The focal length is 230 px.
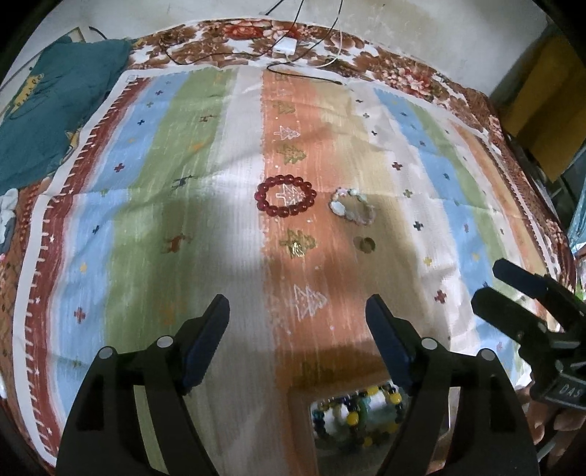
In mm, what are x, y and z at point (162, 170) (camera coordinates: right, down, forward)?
(-189, -100, 263)

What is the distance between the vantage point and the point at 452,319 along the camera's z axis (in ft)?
0.818

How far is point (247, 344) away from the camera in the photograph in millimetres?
197

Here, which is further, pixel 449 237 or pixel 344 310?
pixel 449 237

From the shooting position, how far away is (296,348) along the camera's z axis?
205 millimetres

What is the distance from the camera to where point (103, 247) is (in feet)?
0.651

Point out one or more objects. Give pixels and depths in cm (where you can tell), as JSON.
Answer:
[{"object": "box", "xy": [307, 425], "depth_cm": 16.8}, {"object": "small ring", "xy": [364, 244]}, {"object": "teal cushion", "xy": [55, 121]}, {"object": "striped cloth", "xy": [205, 256], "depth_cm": 23.0}, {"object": "white charger", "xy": [285, 46]}, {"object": "red bracelet", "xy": [286, 195]}]

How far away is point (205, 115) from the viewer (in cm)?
32.7

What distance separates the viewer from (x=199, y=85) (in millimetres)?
371

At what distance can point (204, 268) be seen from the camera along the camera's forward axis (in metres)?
0.223

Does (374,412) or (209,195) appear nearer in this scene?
(374,412)

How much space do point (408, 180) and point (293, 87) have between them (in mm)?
313

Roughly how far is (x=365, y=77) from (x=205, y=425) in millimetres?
848

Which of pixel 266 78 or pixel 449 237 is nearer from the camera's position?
pixel 449 237

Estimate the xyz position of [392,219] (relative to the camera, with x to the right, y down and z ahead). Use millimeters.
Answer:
(139, -34, 308)

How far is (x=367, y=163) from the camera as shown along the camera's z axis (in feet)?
1.130

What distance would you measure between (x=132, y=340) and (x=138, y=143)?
0.300m

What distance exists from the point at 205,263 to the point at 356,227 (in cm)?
19.1
